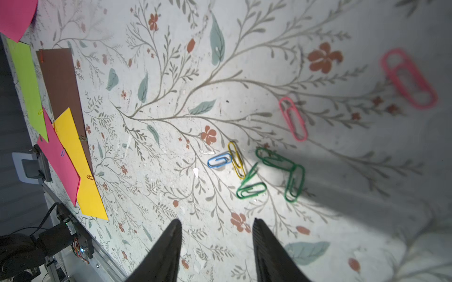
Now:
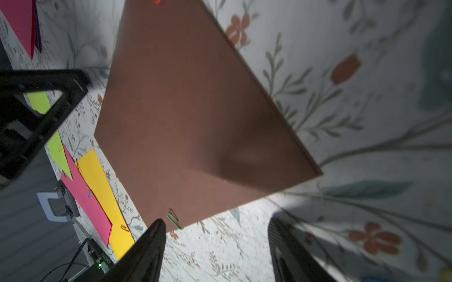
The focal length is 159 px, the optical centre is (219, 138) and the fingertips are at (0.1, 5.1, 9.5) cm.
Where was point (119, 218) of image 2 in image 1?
[86, 169]
